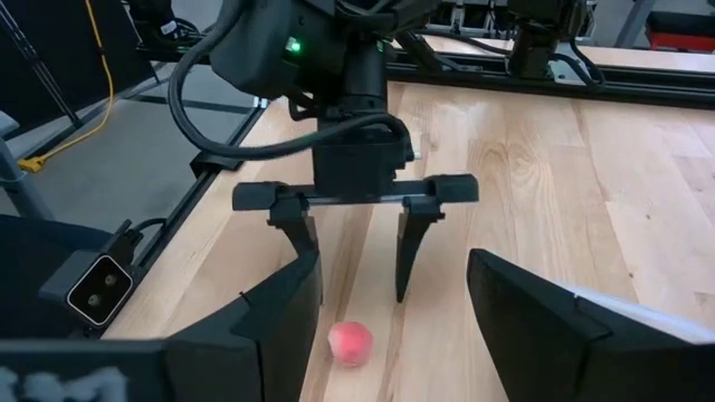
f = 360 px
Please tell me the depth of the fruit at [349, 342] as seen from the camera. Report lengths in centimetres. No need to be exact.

25 cm

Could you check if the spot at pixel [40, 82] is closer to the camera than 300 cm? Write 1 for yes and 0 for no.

1

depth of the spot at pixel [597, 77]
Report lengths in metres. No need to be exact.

0.50 m

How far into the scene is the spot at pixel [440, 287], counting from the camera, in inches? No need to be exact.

12 in

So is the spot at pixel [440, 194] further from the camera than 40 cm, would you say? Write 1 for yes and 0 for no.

0

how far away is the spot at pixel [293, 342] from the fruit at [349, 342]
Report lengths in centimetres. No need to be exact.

19 cm

